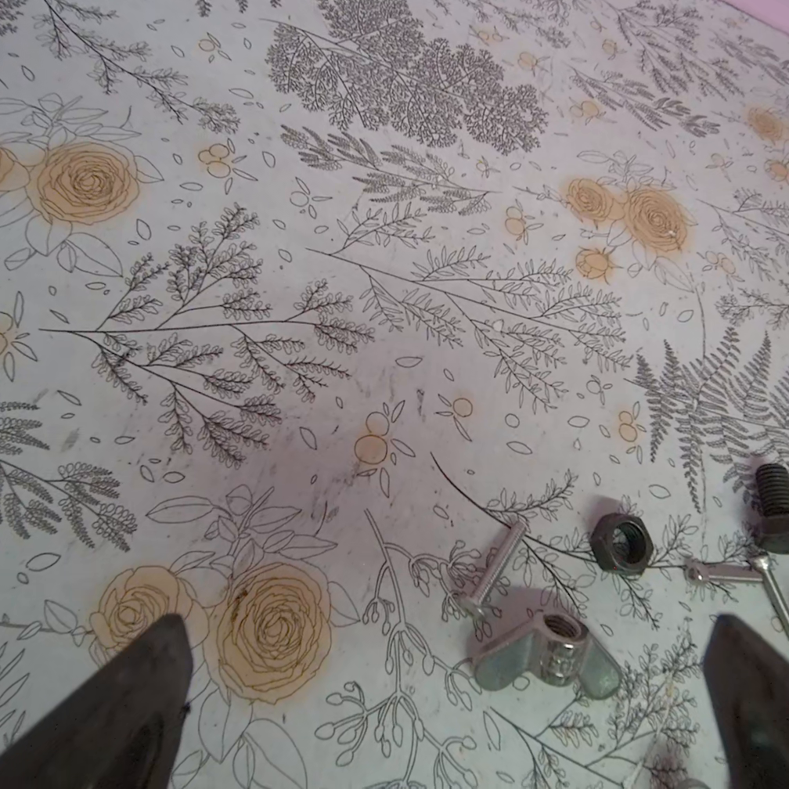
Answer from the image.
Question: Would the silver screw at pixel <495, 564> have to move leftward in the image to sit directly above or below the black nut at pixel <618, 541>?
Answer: no

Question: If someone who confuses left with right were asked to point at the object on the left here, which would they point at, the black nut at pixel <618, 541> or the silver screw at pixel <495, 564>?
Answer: the black nut

